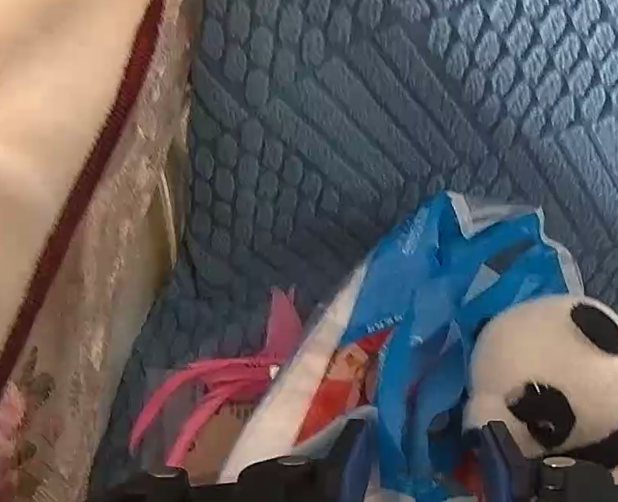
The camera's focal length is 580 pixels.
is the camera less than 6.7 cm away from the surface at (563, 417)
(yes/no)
no
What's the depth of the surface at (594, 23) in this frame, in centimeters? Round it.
16 cm
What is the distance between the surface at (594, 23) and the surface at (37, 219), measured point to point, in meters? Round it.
0.17 m
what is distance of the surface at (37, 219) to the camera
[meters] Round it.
0.12 m
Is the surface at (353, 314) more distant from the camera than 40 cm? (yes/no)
no
